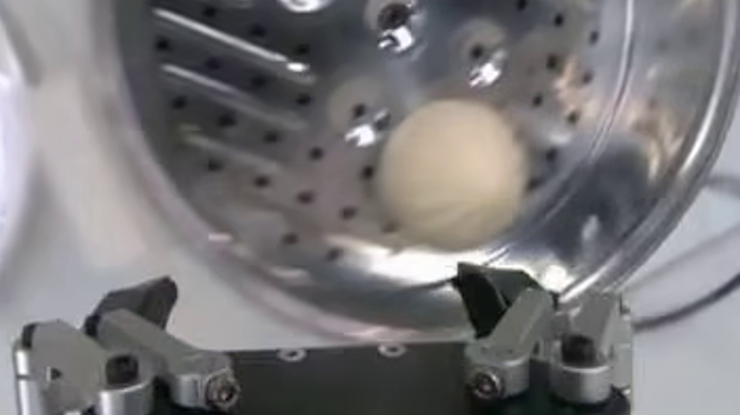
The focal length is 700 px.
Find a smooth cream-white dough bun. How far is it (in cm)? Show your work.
Pixel: (452, 171)
Edges: (440, 246), (464, 101)
Size in the image = √((464 − 440)² + (246 − 101)²) = 147 px
True size ≈ 7.4 cm
Depth = focal length × true size / size in the image = 700 × 7.4 / 147 = 35.2 cm
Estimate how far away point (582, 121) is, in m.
0.381
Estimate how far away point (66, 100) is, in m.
0.465
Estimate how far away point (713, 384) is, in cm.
60.9
